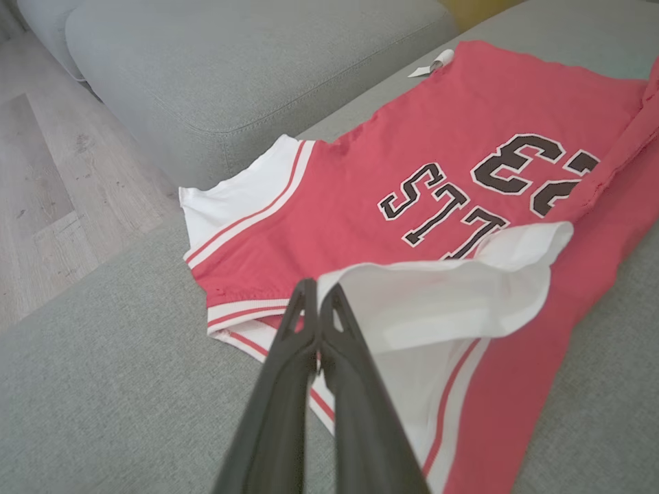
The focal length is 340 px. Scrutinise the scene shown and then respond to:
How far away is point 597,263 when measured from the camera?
0.199 metres

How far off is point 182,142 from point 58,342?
359 millimetres

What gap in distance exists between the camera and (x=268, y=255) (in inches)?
9.31

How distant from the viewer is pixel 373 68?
538 mm

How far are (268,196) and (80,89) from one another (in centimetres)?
171.2

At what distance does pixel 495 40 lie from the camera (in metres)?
0.434

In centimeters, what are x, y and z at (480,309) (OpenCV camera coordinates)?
(5.5, 2.3, 12.4)

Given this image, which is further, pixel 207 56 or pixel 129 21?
pixel 129 21

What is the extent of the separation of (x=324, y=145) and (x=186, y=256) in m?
0.152

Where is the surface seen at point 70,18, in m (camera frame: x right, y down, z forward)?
(-0.775, -0.687, 0.961)

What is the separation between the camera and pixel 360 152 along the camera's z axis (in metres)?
0.304

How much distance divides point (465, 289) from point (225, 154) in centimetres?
42.2

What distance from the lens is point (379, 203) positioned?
26.0cm

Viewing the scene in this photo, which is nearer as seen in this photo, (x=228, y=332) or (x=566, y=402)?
(x=566, y=402)

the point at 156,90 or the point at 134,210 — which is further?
the point at 134,210

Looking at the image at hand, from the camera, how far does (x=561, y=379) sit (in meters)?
0.174

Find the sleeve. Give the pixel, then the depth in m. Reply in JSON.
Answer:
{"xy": [440, 294], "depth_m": 0.121}

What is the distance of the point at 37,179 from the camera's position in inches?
41.41
